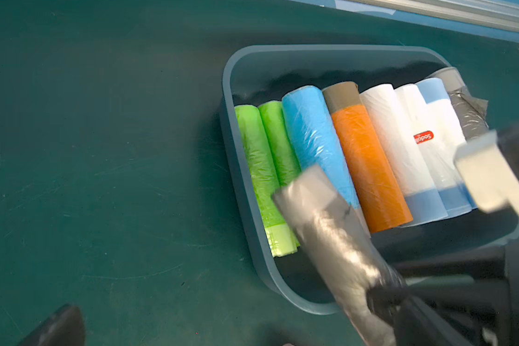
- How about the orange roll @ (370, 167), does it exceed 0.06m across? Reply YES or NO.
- NO
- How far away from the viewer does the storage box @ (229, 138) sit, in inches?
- 11.8in or so.
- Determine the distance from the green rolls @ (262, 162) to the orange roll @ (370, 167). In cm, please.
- About 10.4cm apart.
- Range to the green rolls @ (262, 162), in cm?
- It's roughly 31.2cm from the lens.
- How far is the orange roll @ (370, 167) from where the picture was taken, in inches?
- I'd say 11.7in.
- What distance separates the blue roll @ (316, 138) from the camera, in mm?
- It's 297mm away.
